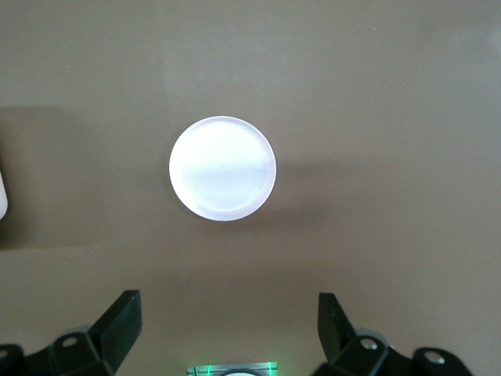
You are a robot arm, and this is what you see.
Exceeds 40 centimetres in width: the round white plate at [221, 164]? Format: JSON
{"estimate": false}
